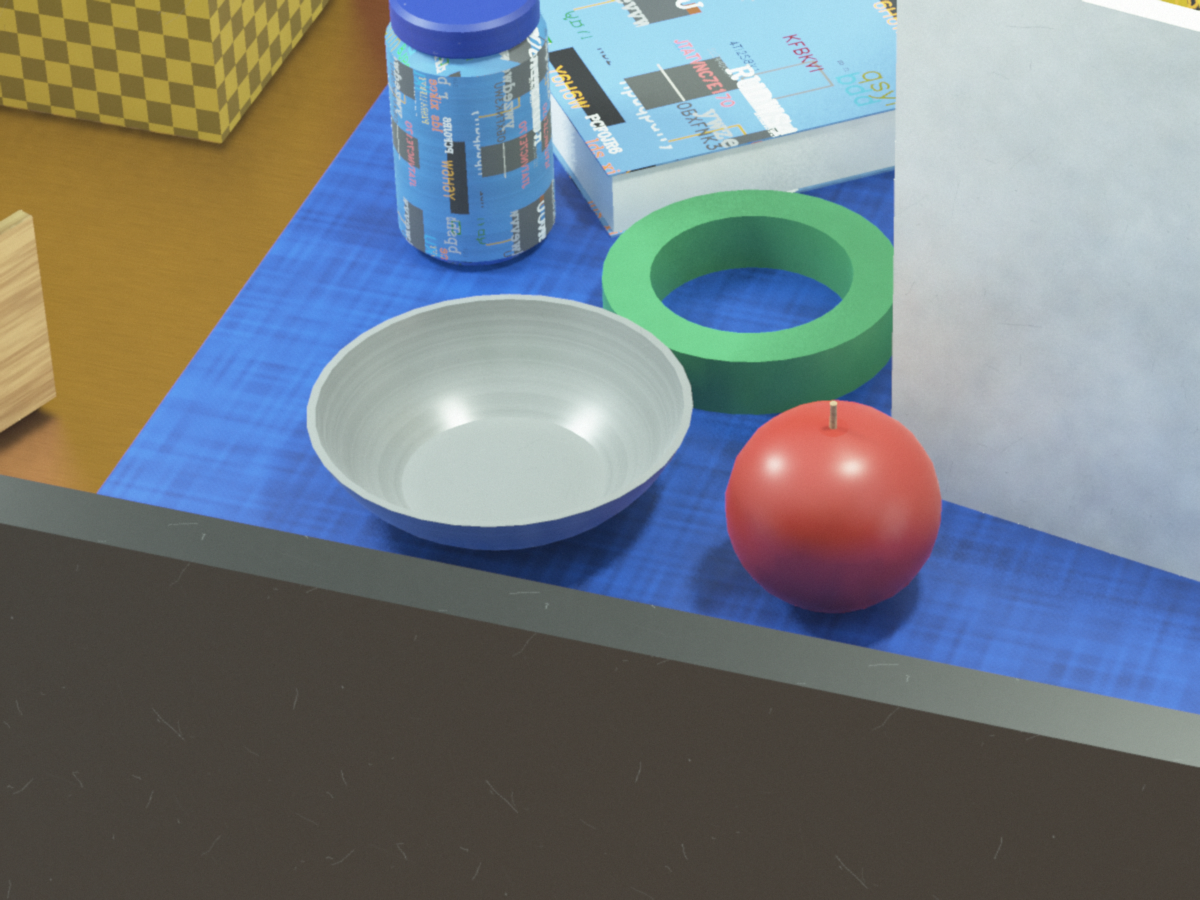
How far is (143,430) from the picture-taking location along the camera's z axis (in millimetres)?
1580

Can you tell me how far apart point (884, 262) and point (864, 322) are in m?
0.039

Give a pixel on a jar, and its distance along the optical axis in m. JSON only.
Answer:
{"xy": [471, 127], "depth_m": 1.612}

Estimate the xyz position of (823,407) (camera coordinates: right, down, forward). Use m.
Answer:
(0.076, -0.014, 1.468)

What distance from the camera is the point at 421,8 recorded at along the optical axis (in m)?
1.599

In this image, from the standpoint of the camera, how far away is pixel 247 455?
5.139 feet

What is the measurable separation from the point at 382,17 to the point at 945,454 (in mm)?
2004

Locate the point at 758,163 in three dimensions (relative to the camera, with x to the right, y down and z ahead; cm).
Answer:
(6.2, -11.1, 167.6)

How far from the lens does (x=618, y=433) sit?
61.17 inches

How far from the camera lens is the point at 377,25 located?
3.462m

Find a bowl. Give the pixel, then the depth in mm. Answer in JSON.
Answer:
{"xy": [500, 419], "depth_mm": 1572}

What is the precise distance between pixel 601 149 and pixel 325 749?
508 mm

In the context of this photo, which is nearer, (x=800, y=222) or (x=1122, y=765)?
(x=1122, y=765)

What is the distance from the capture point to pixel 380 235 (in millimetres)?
1676

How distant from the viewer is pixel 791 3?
174.7 centimetres

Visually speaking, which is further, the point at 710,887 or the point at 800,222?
the point at 800,222

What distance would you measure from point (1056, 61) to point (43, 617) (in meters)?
0.397

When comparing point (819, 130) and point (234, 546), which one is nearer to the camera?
point (234, 546)

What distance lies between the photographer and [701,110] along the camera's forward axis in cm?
168.6
